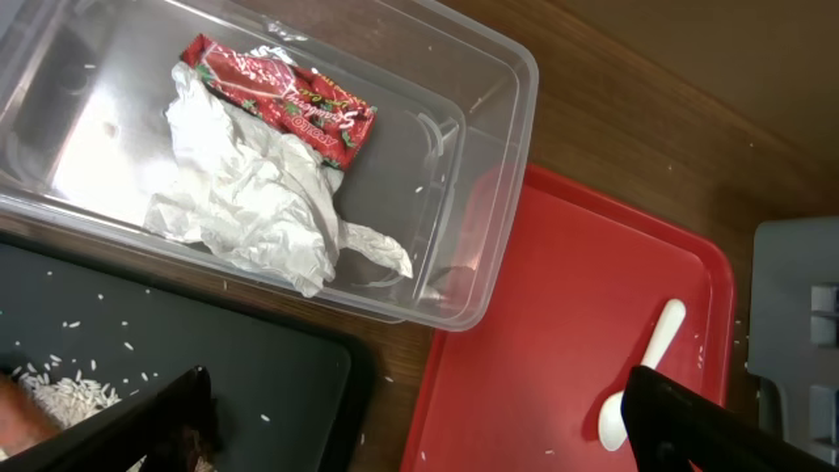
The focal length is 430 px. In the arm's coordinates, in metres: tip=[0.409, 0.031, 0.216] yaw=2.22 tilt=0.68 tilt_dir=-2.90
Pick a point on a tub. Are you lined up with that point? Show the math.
Tub: pixel (498, 197)
Where the gripper would land if it went straight down: (324, 330)
Error right in the picture ≈ 0.091 m
Error up in the picture ≈ 0.084 m
Picture right, in the arm's axes = (cos(yaw), sin(yaw)) = (cos(2.22), sin(2.22)) = (-0.605, 0.797)
Picture up, in the arm's axes = (-sin(yaw), cos(yaw)) = (-0.797, -0.605)
Move = error right × picture right + error up × picture up = 0.091 × (-0.605, 0.797) + 0.084 × (-0.797, -0.605) = (-0.122, 0.022) m
New position = tip + move = (0.409, 0.031) + (-0.122, 0.022) = (0.287, 0.053) m
Distance to move = √((-0.122)² + 0.022²) = 0.124 m
Lined up (within 0.02 m)? 0.124 ≥ 0.02, so no
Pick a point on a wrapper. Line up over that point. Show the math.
Wrapper: pixel (283, 97)
Where the gripper would land if it went straight down: (324, 330)
Error right in the picture ≈ -0.038 m
Error up in the picture ≈ 0.165 m
Picture right, in the arm's axes = (cos(yaw), sin(yaw)) = (cos(2.22), sin(2.22)) = (-0.605, 0.797)
Picture up, in the arm's axes = (-sin(yaw), cos(yaw)) = (-0.797, -0.605)
Move = error right × picture right + error up × picture up = -0.038 × (-0.605, 0.797) + 0.165 × (-0.797, -0.605) = (-0.109, -0.130) m
New position = tip + move = (0.409, 0.031) + (-0.109, -0.130) = (0.300, -0.099) m
Distance to move = √((-0.109)² + (-0.130)²) = 0.170 m
Lined up to begin with (within 0.02 m)? 0.170 ≥ 0.02, so no
